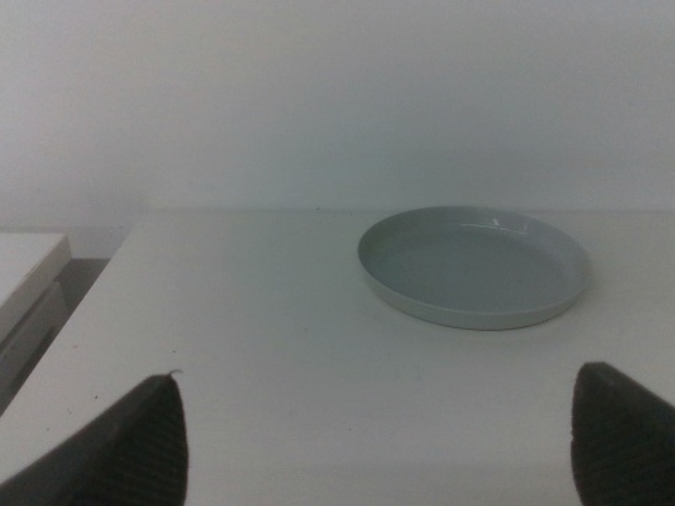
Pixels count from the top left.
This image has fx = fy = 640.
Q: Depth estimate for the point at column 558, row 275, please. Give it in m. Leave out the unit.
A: 0.517
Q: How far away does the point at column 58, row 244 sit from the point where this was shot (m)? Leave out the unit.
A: 0.587
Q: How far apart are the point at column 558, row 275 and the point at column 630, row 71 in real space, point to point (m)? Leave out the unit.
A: 0.216
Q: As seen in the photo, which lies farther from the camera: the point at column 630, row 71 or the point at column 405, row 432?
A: point at column 630, row 71
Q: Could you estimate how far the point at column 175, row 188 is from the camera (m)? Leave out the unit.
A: 0.637
